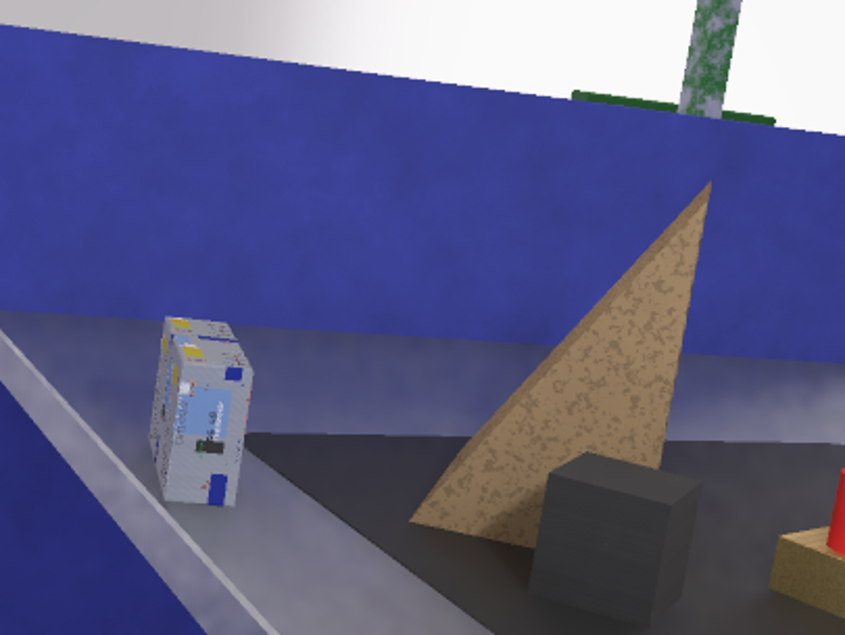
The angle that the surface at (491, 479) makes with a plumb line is 0°.
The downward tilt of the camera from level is 10°.
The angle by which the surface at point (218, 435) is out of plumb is 0°.
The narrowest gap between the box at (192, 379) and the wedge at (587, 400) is 8.1 centimetres.
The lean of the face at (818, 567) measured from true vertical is 0°.
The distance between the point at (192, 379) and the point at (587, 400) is 17.4 centimetres.
